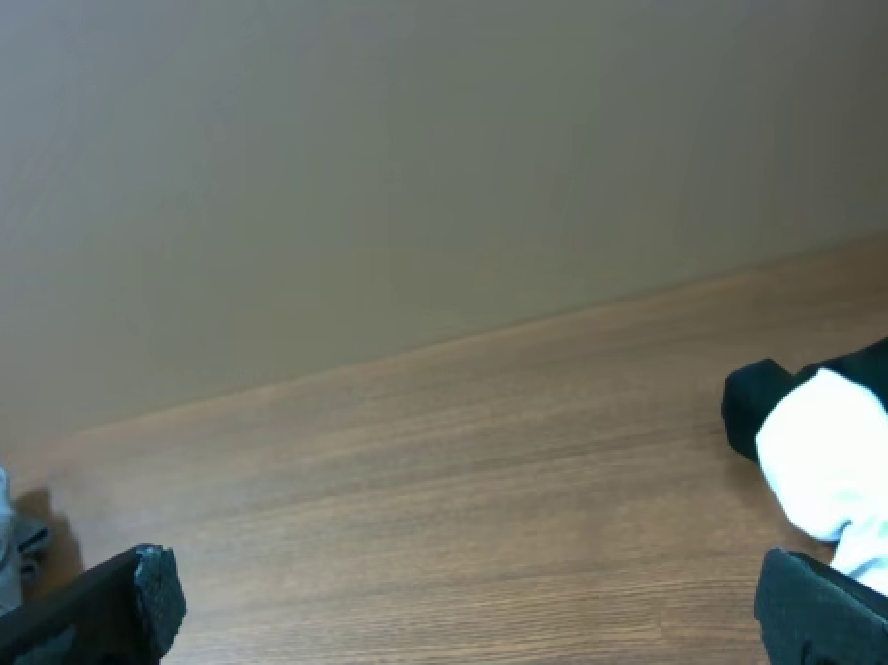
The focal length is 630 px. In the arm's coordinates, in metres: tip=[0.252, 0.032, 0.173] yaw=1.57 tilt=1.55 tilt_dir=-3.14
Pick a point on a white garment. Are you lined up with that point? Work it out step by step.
White garment: at (859, 497)
Where the gripper would land, going straight down: below the image
Offset right in the image ≈ 0.131 m
Offset up in the image ≈ 0.150 m
Image right, in the arm's axes = (cos(yaw), sin(yaw)) = (cos(1.57), sin(1.57)) = (0.001, 1.000)
Image up, in the arm's axes = (-sin(yaw), cos(yaw)) = (-1.000, 0.001)
Move = offset right · image right + offset up · image up = 0.131 · (0.001, 1.000) + 0.150 · (-1.000, 0.001) = (-0.150, 0.131) m
Target = tip + move = (0.252, 0.032) + (-0.150, 0.131) = (0.102, 0.163) m
Length of the move = √((-0.150)² + 0.131²) = 0.199 m
Lined up (within 0.02 m)? 0.199 ≥ 0.02, so no
